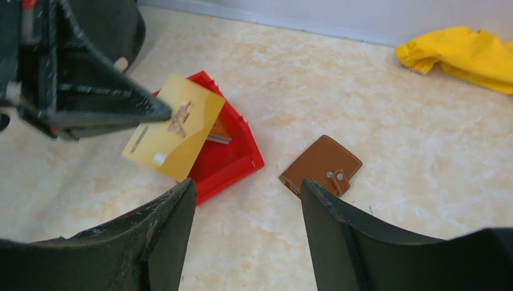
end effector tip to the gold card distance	99mm
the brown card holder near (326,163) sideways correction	110mm to the right
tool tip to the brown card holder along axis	154mm
